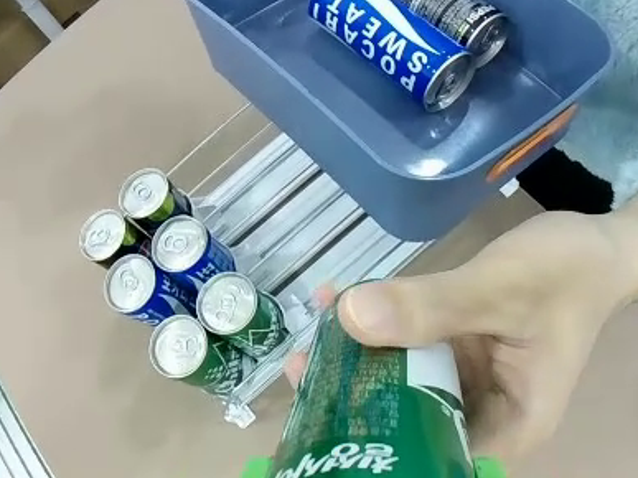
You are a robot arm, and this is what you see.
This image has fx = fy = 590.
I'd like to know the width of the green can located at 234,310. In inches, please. Somewhere near 1.8 inches.
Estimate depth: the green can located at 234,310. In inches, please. About 18.4 inches from the camera.
